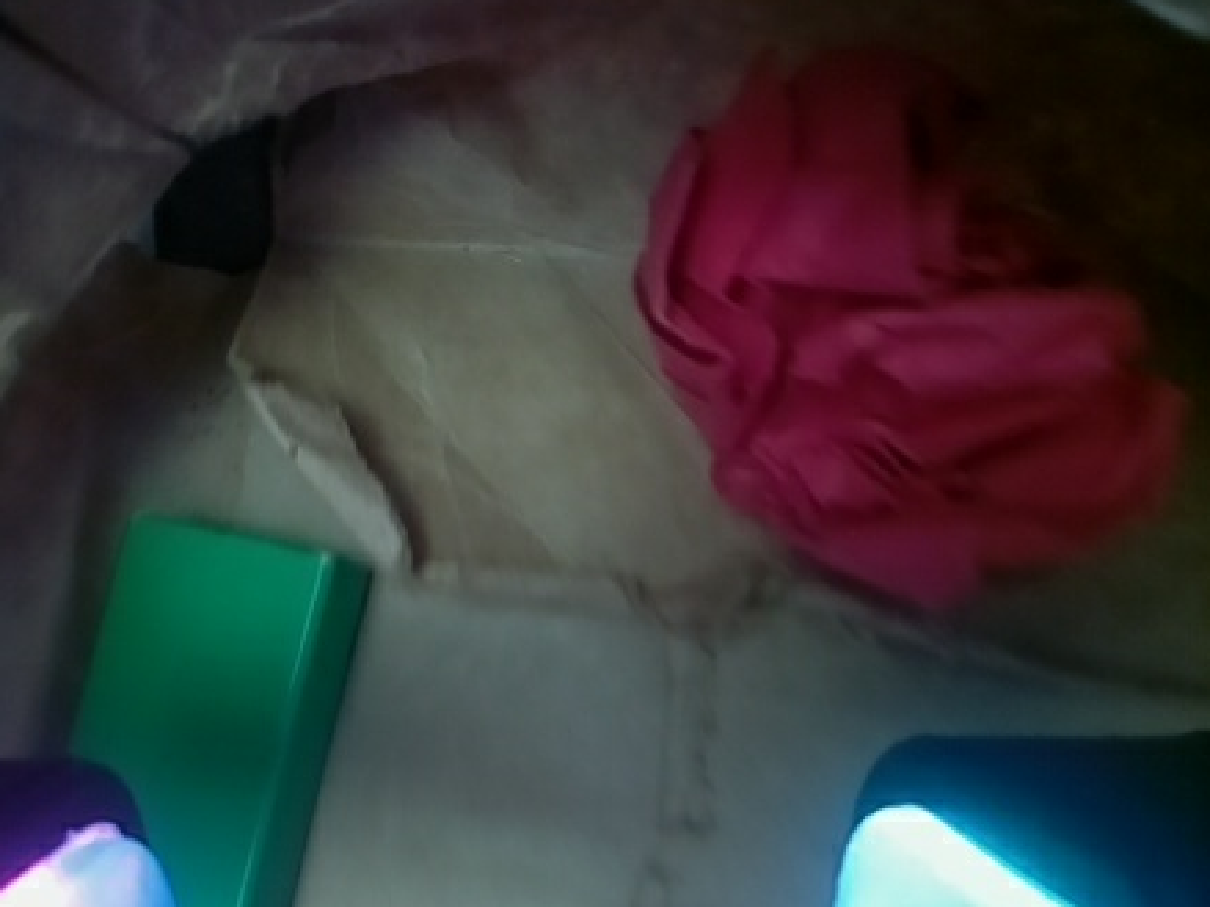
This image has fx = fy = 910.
the red paper @ 897,357, width

Around 58 millimetres

Which is nearer in depth, the green block @ 224,742 or the red paper @ 897,357?

The red paper

